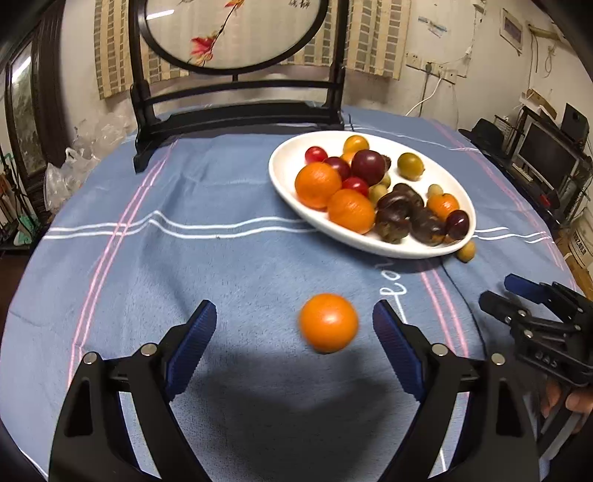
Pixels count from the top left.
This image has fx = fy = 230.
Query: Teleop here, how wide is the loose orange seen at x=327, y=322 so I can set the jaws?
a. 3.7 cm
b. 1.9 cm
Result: a. 3.7 cm
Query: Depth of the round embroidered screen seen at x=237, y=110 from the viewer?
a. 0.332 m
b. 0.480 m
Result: a. 0.332 m
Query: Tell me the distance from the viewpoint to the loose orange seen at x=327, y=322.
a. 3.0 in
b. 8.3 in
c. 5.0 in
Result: c. 5.0 in
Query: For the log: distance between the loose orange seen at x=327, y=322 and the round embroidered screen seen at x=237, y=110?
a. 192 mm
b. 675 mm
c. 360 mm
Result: c. 360 mm
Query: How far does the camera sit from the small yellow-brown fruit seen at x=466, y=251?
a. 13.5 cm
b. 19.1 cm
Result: b. 19.1 cm
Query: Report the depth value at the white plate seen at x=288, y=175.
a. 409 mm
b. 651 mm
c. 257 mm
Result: c. 257 mm
